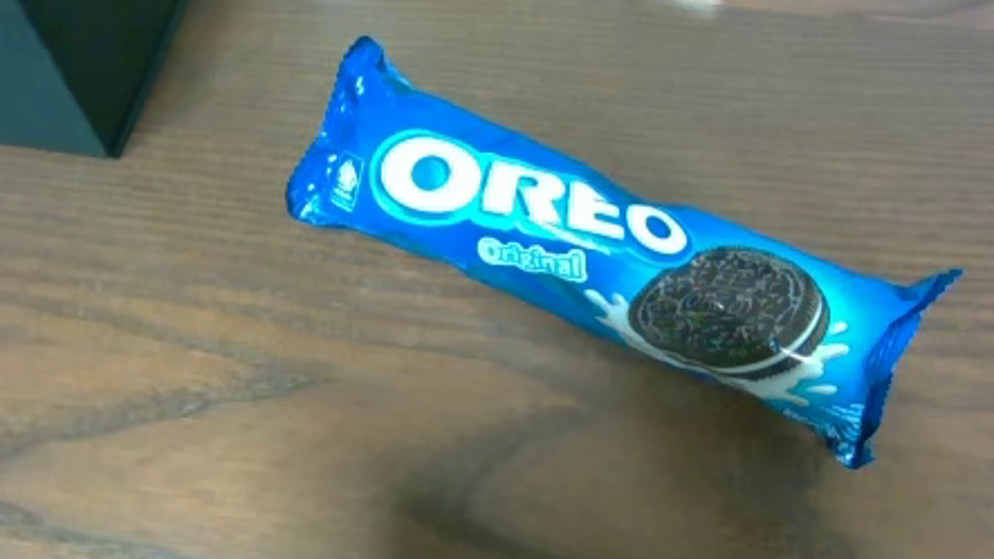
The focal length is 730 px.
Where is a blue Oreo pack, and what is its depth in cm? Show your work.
Position in the image: (748, 313)
Edges: (327, 112), (893, 364)
Size in the image = sqrt((893 - 327)^2 + (364 - 112)^2) = 620 px
Physical size ≈ 16.9 cm
Depth = focal length * physical size / size in the image = 730 * 16.9 / 620 = 19.9 cm
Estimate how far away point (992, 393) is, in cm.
21.9
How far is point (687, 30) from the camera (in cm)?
27.9
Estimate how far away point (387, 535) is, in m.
0.203
